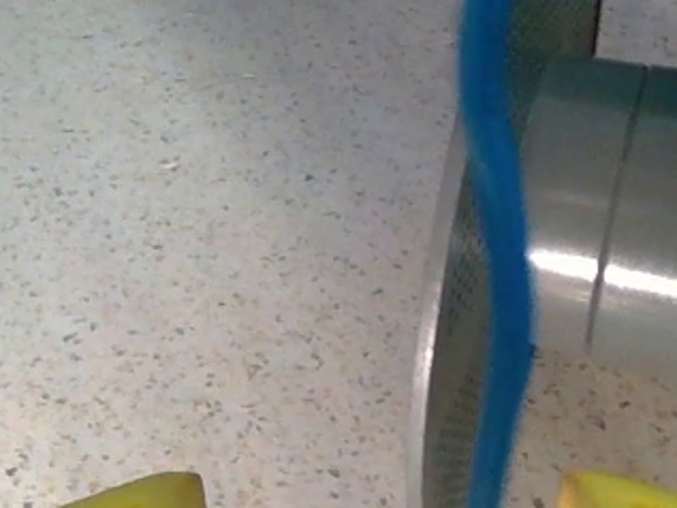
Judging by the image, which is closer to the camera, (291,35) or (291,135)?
(291,135)

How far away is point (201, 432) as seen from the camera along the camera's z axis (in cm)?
31.7

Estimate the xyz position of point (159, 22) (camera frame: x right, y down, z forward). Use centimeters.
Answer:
(-10.3, -13.4, 47.8)

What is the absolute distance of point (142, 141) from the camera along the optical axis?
16.49 inches

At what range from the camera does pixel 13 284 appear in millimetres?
375

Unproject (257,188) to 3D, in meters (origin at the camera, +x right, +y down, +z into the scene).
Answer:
(-0.037, -0.031, 0.387)

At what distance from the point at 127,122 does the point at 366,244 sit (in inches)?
6.04

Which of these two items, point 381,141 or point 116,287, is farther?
point 381,141

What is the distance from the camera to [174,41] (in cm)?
46.6

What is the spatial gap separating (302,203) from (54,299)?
4.52 inches

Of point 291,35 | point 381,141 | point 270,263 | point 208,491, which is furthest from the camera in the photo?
point 291,35

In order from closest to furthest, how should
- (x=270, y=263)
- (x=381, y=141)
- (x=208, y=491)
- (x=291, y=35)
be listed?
(x=208, y=491)
(x=270, y=263)
(x=381, y=141)
(x=291, y=35)

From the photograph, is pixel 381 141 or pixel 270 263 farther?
pixel 381 141

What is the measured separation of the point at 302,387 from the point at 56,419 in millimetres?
96

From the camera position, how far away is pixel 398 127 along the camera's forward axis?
1.305 feet

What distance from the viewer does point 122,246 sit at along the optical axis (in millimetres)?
379

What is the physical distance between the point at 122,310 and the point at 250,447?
88mm

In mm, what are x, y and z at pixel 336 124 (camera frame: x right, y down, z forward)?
(-1, -63, 405)

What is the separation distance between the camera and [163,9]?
48.6 cm

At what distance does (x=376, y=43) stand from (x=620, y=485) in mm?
378

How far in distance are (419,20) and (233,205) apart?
151mm

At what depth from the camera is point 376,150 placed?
391 millimetres

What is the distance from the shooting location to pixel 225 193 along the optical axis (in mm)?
389
